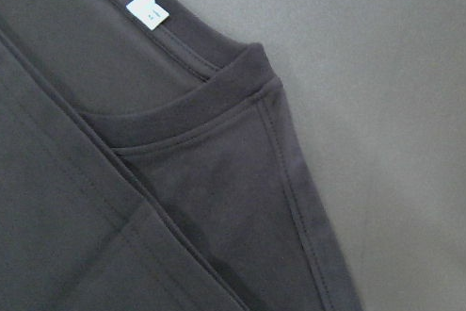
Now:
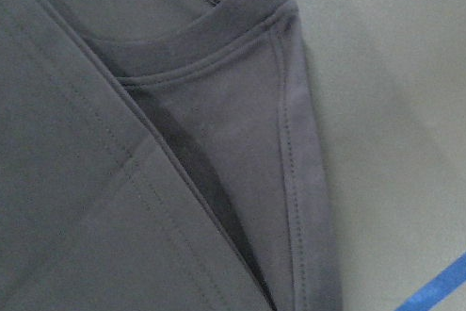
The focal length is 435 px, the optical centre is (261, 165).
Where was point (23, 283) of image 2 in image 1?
out of view
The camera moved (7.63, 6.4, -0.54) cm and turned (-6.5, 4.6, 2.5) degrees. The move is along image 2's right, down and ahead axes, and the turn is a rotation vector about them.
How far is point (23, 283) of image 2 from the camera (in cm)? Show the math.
Match in image 1: out of view, so can't triangulate
Depth by eye: about 22.1 cm
